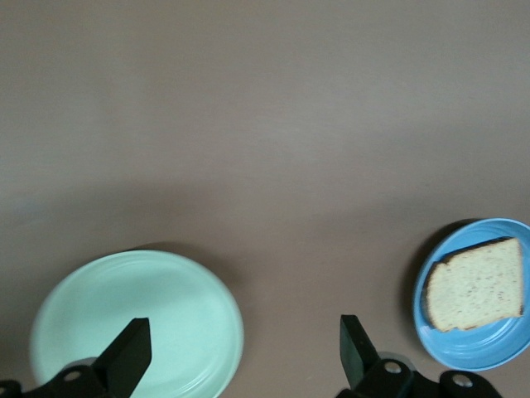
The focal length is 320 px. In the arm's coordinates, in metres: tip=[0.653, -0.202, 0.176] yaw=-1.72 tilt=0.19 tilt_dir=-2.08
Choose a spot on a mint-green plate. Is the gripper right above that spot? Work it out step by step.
Mint-green plate: at (166, 307)
Where the gripper would land: (227, 233)
Gap right in the image ≈ -0.069 m
Gap up in the image ≈ -0.074 m
Image right, in the arm's axes = (cos(yaw), sin(yaw)) = (cos(-1.72), sin(-1.72)) = (-0.149, -0.989)
Image up, in the arm's axes = (-sin(yaw), cos(yaw)) = (0.989, -0.149)
Move = gap right × image right + gap up × image up = -0.069 × (-0.149, -0.989) + (-0.074) × (0.989, -0.149) = (-0.063, 0.079) m
Target = tip + move = (0.653, -0.202) + (-0.063, 0.079) = (0.590, -0.123) m
Distance to move = √((-0.063)² + 0.079²) = 0.101 m
Lined up (within 0.02 m)? 0.101 ≥ 0.02, so no
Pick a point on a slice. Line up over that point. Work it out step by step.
Slice: at (476, 286)
Where the gripper would land: (227, 233)
Gap right in the image ≈ 0.307 m
Gap up in the image ≈ -0.082 m
Image right, in the arm's axes = (cos(yaw), sin(yaw)) = (cos(-1.72), sin(-1.72)) = (-0.149, -0.989)
Image up, in the arm's axes = (-sin(yaw), cos(yaw)) = (0.989, -0.149)
Move = gap right × image right + gap up × image up = 0.307 × (-0.149, -0.989) + (-0.082) × (0.989, -0.149) = (-0.127, -0.291) m
Target = tip + move = (0.653, -0.202) + (-0.127, -0.291) = (0.526, -0.493) m
Distance to move = √((-0.127)² + (-0.291)²) = 0.318 m
Already lined up (within 0.02 m)? 0.318 ≥ 0.02, so no
